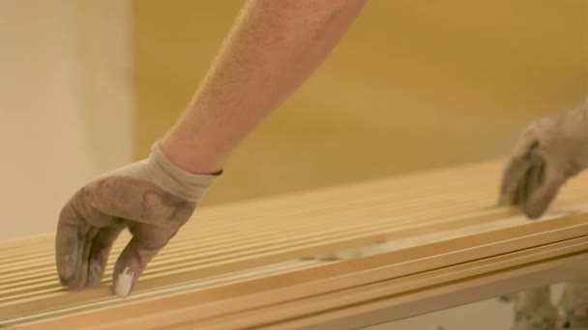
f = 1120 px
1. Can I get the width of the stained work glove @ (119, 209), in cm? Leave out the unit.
10.1
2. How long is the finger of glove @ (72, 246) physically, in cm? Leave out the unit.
8.9
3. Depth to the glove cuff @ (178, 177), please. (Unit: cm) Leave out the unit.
114.5
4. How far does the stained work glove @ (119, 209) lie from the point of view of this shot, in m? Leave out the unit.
1.167
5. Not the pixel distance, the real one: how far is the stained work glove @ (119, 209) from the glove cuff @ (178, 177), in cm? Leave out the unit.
7.6
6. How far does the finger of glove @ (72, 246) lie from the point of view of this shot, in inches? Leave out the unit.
47.1
